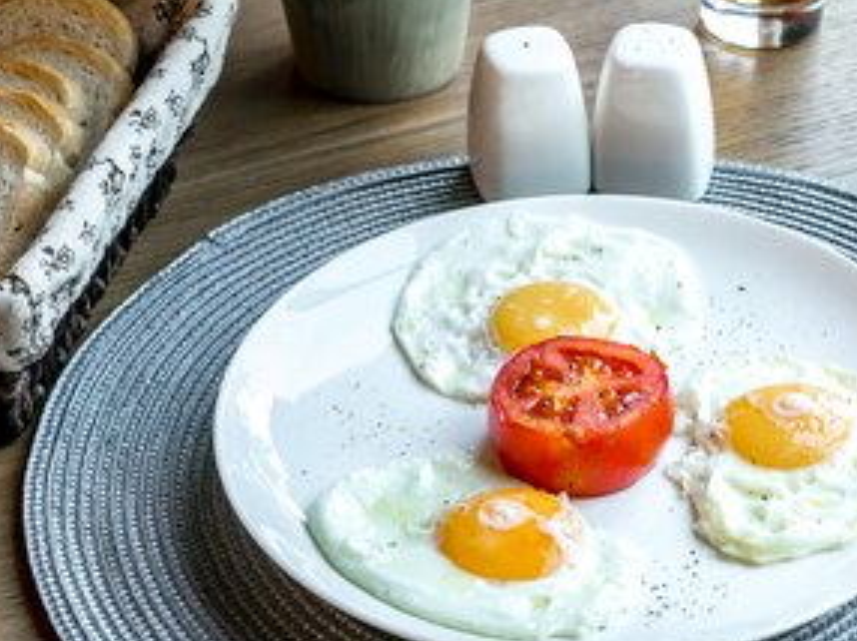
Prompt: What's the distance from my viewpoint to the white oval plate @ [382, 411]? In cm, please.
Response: 122.1

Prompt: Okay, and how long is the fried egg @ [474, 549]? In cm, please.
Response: 10.9

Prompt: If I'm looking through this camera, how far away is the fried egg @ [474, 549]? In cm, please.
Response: 113.0

